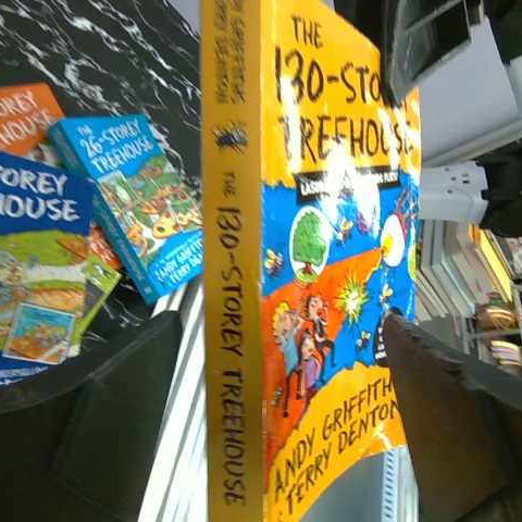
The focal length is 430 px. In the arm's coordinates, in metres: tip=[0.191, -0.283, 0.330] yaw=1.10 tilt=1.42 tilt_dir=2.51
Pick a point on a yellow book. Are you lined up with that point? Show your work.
Yellow book: at (311, 168)
Going straight down, the gripper lands at: (280, 319)
Offset right in the picture: about -0.012 m, ignoring height (the point only appears right of the landing spot because of the viewpoint)
Offset up in the picture: about 0.047 m
Picture right, in the arm's axes = (cos(yaw), sin(yaw)) = (cos(1.10), sin(1.10)) = (0.454, 0.891)
Picture up, in the arm's axes = (-sin(yaw), cos(yaw)) = (-0.891, 0.454)
Move = offset right * picture right + offset up * picture up = -0.012 * (0.454, 0.891) + 0.047 * (-0.891, 0.454) = (-0.047, 0.011) m
New position = tip + move = (0.191, -0.283) + (-0.047, 0.011) = (0.144, -0.272) m
Length of the move = sqrt((-0.047)^2 + 0.011^2) = 0.048 m
Lined up (within 0.02 m)? 0.048 >= 0.02, so no
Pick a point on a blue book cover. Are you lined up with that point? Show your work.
Blue book cover: at (147, 209)
Going straight down, the gripper lands at: (280, 319)
Offset right in the picture: about 0.075 m, ignoring height (the point only appears left of the landing spot because of the viewpoint)
Offset up in the picture: about 0.213 m
Picture right, in the arm's axes = (cos(yaw), sin(yaw)) = (cos(1.10), sin(1.10)) = (0.454, 0.891)
Picture up, in the arm's axes = (-sin(yaw), cos(yaw)) = (-0.891, 0.454)
Move = offset right * picture right + offset up * picture up = 0.075 * (0.454, 0.891) + 0.213 * (-0.891, 0.454) = (-0.156, 0.164) m
New position = tip + move = (0.191, -0.283) + (-0.156, 0.164) = (0.035, -0.119) m
Length of the move = sqrt((-0.156)^2 + 0.164^2) = 0.226 m
Lined up (within 0.02 m)? 0.226 >= 0.02, so no
